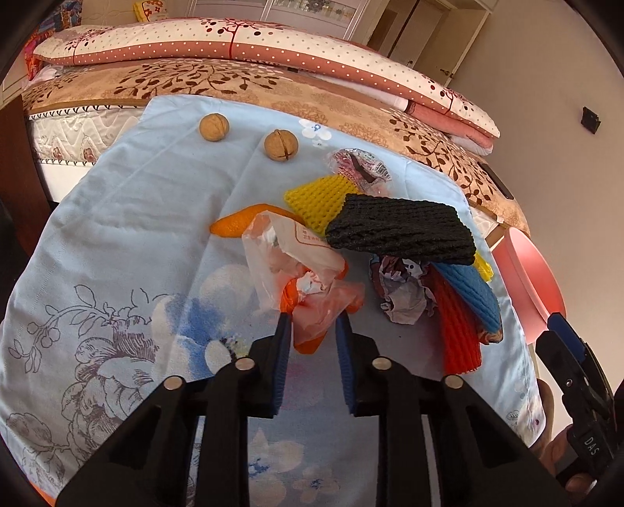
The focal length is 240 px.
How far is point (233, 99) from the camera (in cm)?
32.4
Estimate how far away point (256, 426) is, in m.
0.099
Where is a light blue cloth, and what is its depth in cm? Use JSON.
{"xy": [126, 296], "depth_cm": 11.3}
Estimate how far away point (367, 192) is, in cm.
24.7
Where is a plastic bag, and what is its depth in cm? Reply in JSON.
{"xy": [297, 275], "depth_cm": 12.2}
